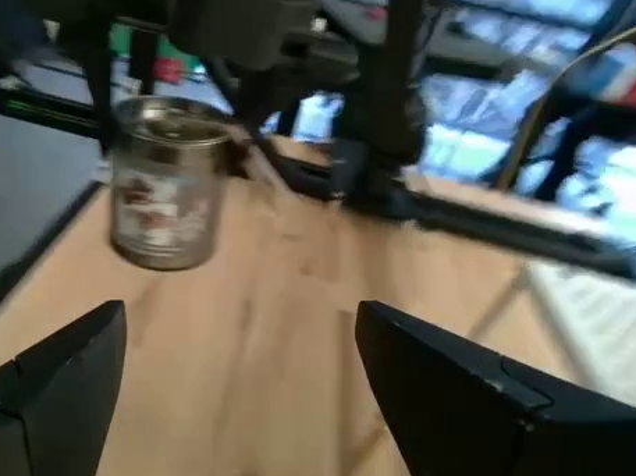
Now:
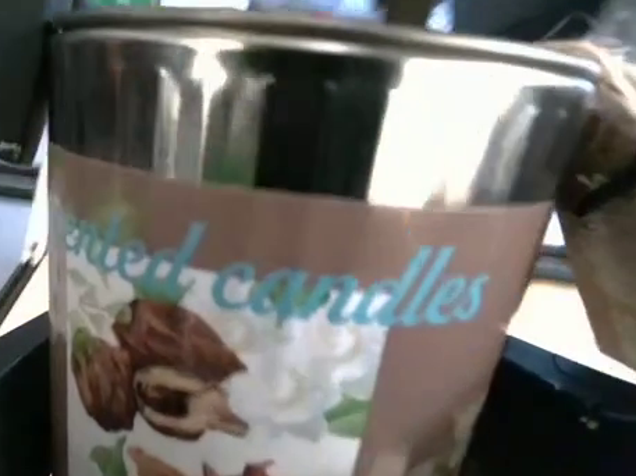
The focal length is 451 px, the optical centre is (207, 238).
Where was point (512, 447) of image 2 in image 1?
on the gripper
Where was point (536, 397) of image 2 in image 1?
on the gripper
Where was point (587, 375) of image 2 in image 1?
on the gripper
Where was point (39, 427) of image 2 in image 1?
on the gripper
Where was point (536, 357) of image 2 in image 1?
on the gripper
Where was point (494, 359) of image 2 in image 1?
on the gripper
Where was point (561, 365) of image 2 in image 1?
on the gripper
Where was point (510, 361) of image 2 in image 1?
on the gripper
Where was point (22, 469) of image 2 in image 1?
on the gripper
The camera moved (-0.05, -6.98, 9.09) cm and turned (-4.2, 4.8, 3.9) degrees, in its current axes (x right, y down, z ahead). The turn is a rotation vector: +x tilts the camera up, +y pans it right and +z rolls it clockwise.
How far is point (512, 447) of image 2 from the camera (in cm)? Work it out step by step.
In image 1: it moves with the camera, so can't triangulate
Depth ≈ 7.2 cm
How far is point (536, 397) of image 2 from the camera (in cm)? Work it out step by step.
In image 1: it moves with the camera, so can't triangulate
Depth ≈ 6.7 cm
